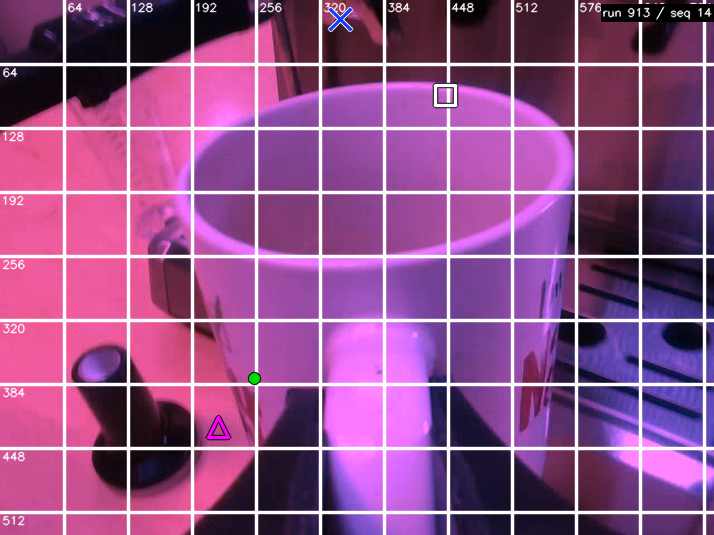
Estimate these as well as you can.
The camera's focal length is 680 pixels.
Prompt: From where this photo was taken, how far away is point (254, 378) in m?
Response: 0.143

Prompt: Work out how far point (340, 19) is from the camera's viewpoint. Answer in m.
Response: 0.303

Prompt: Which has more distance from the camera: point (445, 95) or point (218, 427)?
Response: point (218, 427)

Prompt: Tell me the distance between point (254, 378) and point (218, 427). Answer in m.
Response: 0.215

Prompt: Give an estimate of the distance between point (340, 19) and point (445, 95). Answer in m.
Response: 0.158

